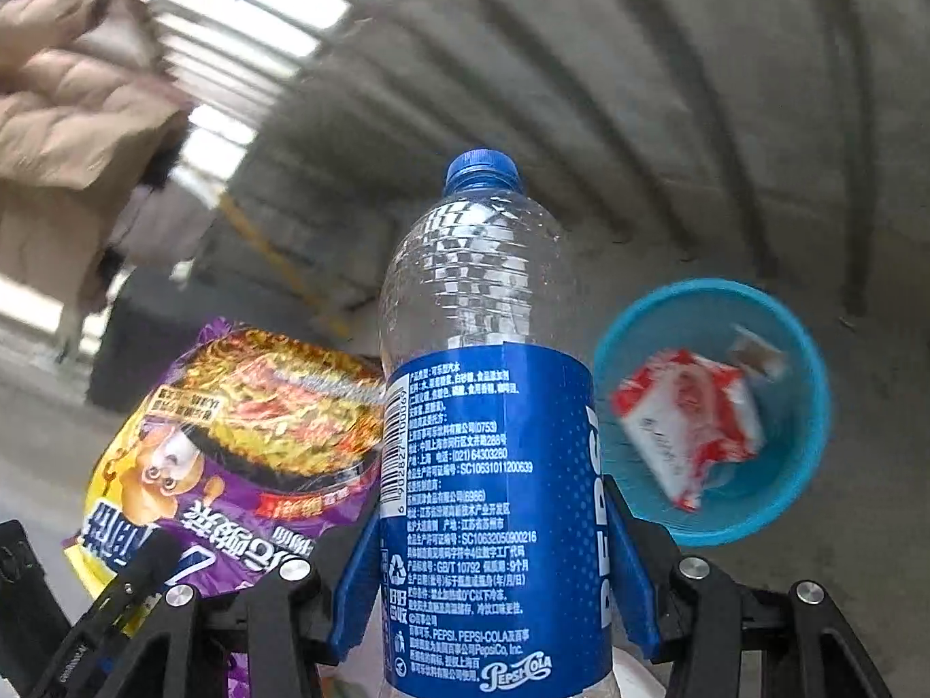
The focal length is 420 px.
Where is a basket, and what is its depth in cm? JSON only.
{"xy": [796, 372], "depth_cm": 30.7}
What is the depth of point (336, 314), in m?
1.462
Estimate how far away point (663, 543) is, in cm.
8.4
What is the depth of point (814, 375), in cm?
27.1
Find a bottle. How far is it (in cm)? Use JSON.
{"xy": [488, 481], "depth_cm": 8.6}
